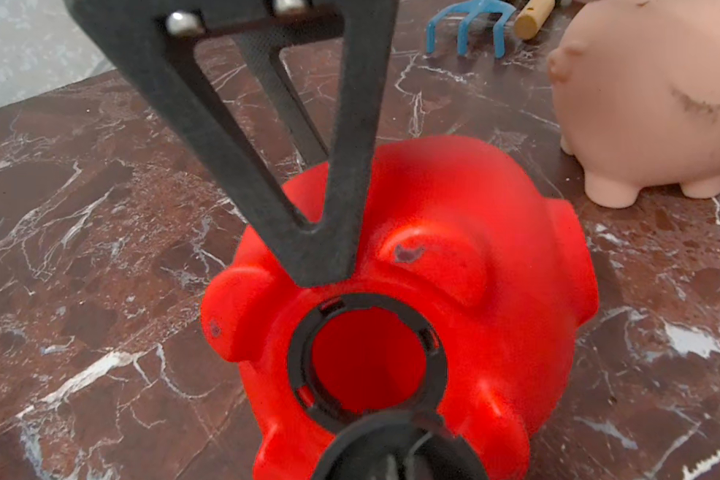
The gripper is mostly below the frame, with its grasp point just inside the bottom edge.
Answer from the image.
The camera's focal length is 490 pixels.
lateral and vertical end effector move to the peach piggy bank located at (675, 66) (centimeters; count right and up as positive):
(+12.6, +3.7)
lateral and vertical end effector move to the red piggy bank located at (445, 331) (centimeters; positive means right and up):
(+1.3, +0.1)
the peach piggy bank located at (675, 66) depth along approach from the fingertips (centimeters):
16.3
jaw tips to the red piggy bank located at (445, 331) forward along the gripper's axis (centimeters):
3.8
